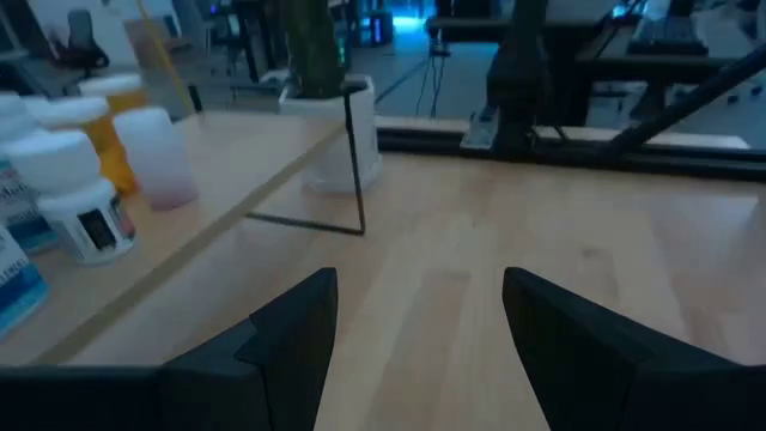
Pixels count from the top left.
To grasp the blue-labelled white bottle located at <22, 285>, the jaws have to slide left.
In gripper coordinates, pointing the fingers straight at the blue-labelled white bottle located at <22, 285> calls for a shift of 18 cm left and 3 cm down.
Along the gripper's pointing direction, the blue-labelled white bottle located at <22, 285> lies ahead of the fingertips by 6 cm.
